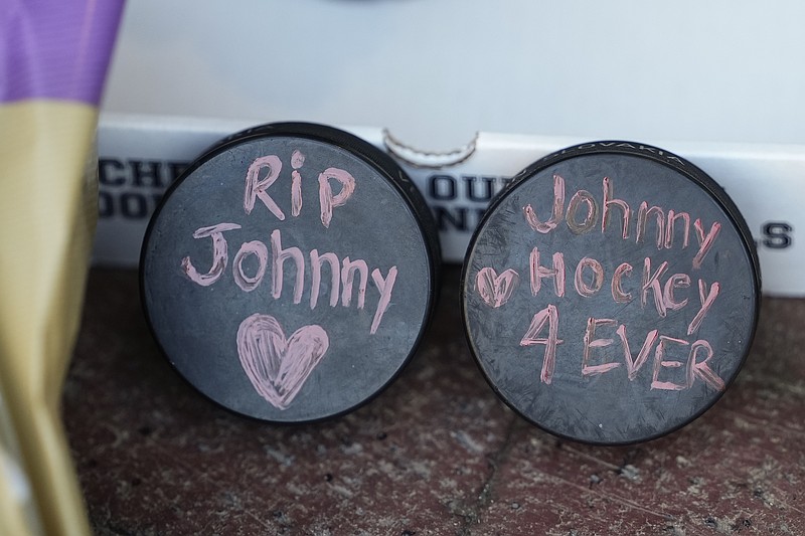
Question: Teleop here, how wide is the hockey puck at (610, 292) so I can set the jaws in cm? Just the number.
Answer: 7.6

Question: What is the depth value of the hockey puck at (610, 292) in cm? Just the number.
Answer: 34.9

